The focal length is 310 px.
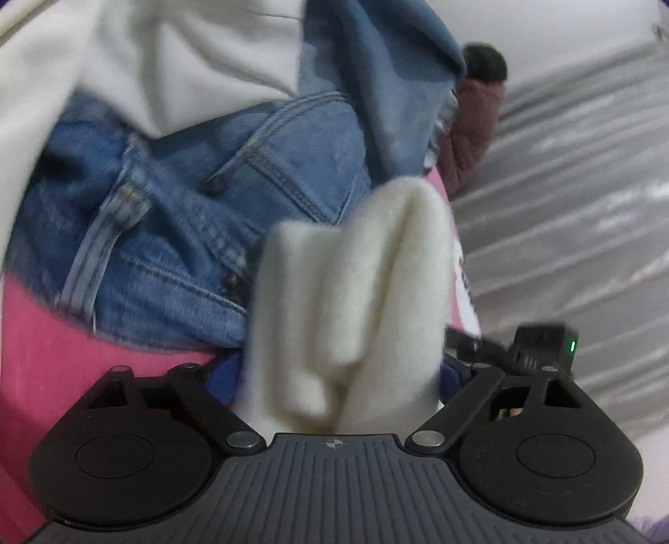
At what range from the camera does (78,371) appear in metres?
0.079

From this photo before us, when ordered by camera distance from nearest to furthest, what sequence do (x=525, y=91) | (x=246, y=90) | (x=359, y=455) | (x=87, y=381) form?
1. (x=359, y=455)
2. (x=87, y=381)
3. (x=246, y=90)
4. (x=525, y=91)

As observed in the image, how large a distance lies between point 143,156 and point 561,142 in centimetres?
169.1

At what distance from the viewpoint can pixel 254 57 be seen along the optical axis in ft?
0.361

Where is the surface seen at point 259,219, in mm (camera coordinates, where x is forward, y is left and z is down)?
(155, 40, -28)

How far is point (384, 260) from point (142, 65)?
123 mm

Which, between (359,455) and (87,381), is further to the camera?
(87,381)

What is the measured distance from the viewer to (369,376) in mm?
106

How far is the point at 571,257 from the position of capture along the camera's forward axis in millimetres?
1036

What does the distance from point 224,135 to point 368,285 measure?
9.1 centimetres

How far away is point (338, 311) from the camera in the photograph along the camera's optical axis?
0.112 m

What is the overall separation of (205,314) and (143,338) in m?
0.027

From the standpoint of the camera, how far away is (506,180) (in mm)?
1323

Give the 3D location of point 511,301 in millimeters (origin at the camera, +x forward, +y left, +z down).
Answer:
(1171, -728, 115)

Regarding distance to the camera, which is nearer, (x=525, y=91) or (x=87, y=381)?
(x=87, y=381)

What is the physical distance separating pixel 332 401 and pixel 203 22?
159 mm

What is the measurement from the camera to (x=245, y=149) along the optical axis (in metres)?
0.133

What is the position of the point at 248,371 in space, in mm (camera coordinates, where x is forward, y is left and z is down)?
(119, 36, 39)

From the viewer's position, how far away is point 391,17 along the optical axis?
138 millimetres

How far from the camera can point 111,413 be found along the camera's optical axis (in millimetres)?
57

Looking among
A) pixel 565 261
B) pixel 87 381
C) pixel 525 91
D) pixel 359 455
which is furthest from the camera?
pixel 525 91

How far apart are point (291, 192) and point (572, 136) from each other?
165.1cm
